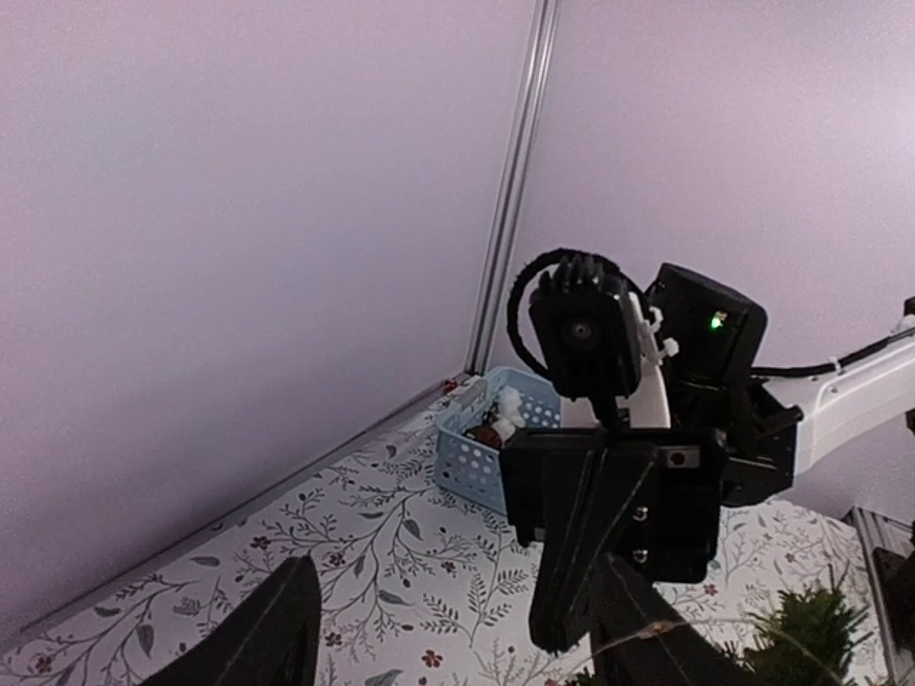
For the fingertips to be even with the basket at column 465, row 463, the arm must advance 34.5cm.
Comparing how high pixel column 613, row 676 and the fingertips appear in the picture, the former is lower.
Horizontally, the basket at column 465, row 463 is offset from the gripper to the right.
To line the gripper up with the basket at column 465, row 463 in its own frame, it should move 1.2cm to the right and 26.0cm down.
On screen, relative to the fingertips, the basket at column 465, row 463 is higher.
